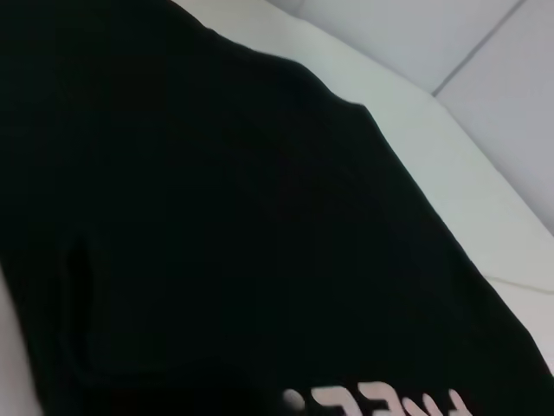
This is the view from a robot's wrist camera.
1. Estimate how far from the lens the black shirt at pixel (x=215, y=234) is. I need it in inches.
13.6
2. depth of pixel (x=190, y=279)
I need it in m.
0.301
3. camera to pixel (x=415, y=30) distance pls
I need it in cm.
96.9
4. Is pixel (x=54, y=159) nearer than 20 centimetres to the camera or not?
nope
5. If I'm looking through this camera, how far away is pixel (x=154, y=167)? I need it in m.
0.358
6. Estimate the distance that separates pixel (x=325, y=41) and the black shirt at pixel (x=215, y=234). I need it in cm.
62.4
